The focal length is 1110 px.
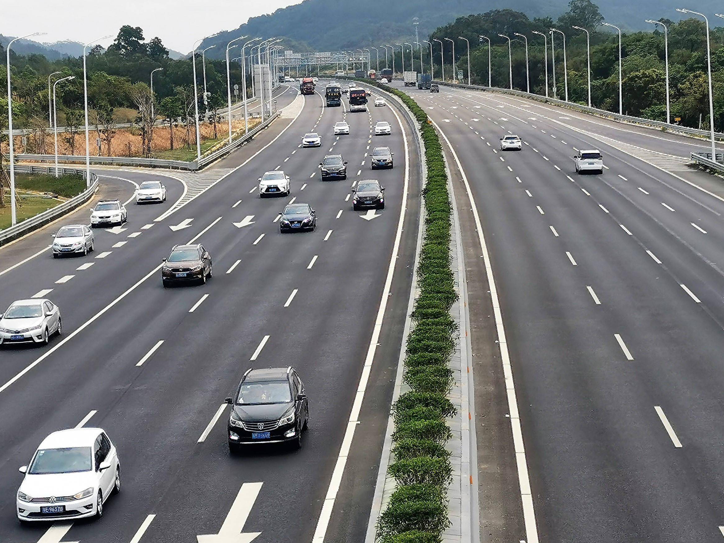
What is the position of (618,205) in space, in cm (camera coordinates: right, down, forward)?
(1398, -364, 6133)

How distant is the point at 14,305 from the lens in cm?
3762

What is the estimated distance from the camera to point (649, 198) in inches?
2496

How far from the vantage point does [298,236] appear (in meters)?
56.8

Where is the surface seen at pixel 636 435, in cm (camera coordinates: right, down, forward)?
(633, 379, 2627)

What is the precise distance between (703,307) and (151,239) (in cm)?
3053

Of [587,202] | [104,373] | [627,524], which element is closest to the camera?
[627,524]

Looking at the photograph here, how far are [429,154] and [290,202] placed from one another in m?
13.7

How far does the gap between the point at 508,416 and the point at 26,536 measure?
477 inches

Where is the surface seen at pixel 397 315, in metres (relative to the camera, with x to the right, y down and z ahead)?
(1.23, 1.52, 39.24)

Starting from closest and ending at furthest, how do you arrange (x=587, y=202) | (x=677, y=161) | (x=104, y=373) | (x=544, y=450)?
(x=544, y=450), (x=104, y=373), (x=587, y=202), (x=677, y=161)

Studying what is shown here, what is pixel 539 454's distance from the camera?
2513cm

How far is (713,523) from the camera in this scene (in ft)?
68.5

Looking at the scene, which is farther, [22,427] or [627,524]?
[22,427]

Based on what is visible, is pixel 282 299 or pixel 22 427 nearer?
pixel 22 427

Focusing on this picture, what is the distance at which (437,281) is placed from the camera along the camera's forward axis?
39128 millimetres

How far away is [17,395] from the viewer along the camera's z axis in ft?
103

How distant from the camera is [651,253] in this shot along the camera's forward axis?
1895 inches

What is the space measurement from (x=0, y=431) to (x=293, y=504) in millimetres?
9495

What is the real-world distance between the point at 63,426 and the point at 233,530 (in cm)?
850

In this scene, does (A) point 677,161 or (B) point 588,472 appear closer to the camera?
(B) point 588,472

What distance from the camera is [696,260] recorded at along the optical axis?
46.4m

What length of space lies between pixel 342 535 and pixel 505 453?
572 centimetres
